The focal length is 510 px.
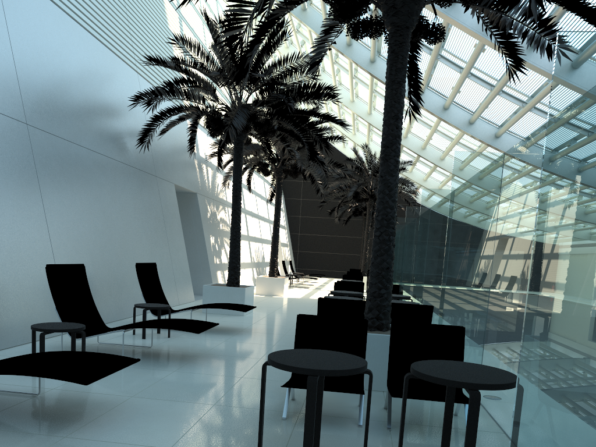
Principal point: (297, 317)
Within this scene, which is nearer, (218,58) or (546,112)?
(218,58)

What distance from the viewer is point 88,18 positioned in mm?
10381

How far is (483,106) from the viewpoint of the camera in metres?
14.8

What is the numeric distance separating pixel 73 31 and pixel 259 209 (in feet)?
54.8

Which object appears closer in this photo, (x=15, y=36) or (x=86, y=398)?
(x=86, y=398)

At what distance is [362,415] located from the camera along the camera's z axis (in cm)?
478

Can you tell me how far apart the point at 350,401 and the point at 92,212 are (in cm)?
665

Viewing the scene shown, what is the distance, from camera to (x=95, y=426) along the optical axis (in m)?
4.08

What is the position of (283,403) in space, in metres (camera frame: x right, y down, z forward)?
(-0.14, 0.85, 5.02)

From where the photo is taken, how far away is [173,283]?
12860mm

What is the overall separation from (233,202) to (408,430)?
876cm

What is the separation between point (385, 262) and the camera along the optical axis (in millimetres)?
6002

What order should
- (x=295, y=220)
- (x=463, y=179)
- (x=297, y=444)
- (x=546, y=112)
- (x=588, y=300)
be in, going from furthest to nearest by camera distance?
(x=295, y=220) → (x=546, y=112) → (x=463, y=179) → (x=297, y=444) → (x=588, y=300)

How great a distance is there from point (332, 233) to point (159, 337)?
28939mm

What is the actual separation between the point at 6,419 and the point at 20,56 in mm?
6499

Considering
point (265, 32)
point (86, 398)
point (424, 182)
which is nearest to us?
point (86, 398)

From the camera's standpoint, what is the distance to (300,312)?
514 inches

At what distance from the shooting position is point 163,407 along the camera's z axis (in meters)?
4.66

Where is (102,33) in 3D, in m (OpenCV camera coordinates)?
(-4.20, -6.10, 10.88)

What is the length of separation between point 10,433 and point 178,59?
10.8 m

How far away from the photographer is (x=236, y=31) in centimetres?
493

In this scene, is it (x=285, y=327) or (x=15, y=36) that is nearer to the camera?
(x=15, y=36)

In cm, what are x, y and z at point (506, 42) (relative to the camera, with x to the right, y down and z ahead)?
(284, -375, 691)
